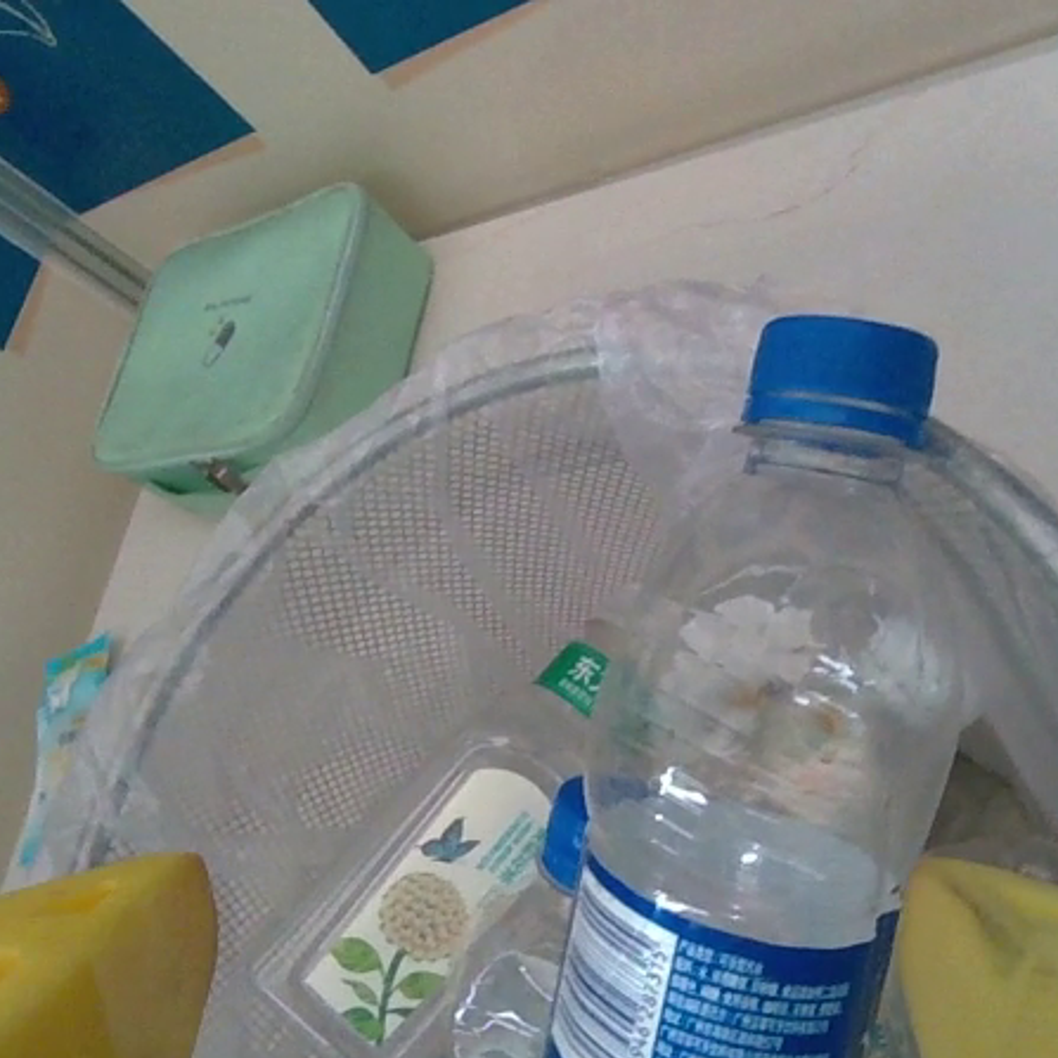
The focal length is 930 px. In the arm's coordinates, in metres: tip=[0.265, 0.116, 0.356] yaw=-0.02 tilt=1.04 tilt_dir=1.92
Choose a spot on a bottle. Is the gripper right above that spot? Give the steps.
Bottle: pixel (772, 756)
Where the gripper would land: (752, 945)
Error right in the image ~ 0.006 m
Error up in the image ~ 0.027 m
Image right, in the arm's axes = (cos(yaw), sin(yaw)) = (cos(-0.02), sin(-0.02)) = (1.000, -0.020)
Image up, in the arm's axes = (-sin(yaw), cos(yaw)) = (0.020, 1.000)
Move = error right * image right + error up * image up = 0.006 * (1.000, -0.020) + 0.027 * (0.020, 1.000) = (0.007, 0.027) m
Target = tip + move = (0.265, 0.116) + (0.007, 0.027) = (0.272, 0.143) m
Length of the move = sqrt(0.007**2 + 0.027**2) = 0.028 m
Lined up (within 0.02 m)? 0.028 >= 0.02, so no
